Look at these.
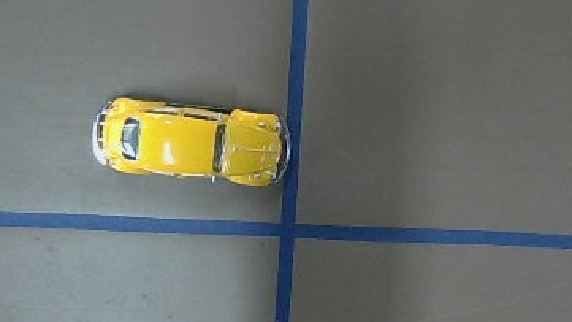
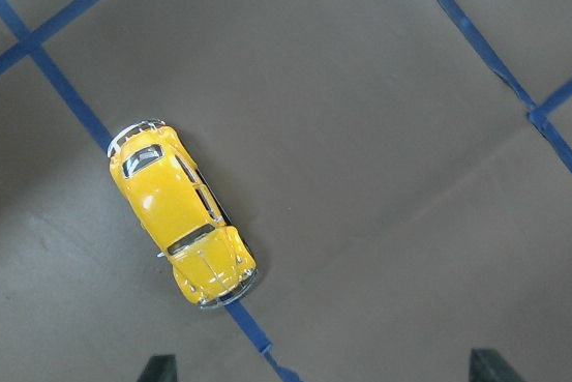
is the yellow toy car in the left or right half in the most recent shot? left
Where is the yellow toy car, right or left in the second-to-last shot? left
